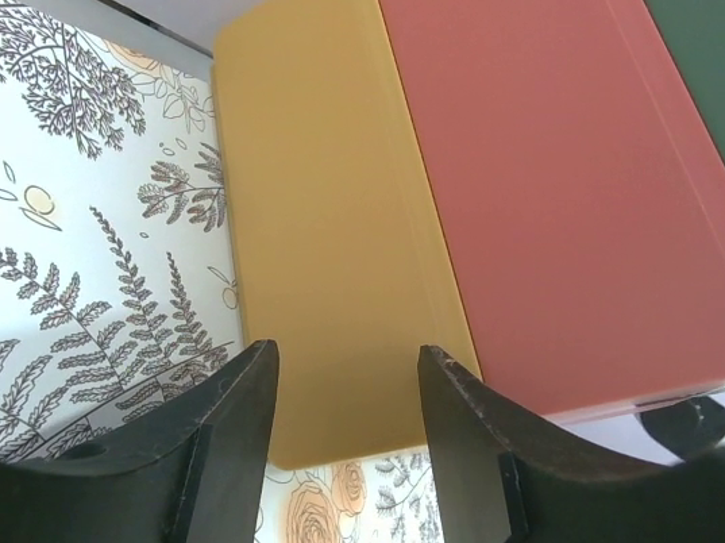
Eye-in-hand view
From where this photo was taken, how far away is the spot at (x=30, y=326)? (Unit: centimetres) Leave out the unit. 11
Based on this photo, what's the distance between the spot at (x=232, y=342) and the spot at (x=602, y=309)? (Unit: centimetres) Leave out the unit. 12
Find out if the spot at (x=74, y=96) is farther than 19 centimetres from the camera no
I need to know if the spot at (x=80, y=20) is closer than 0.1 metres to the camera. no
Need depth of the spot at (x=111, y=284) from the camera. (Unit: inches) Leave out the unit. 5
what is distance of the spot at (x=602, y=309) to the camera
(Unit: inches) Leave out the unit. 5
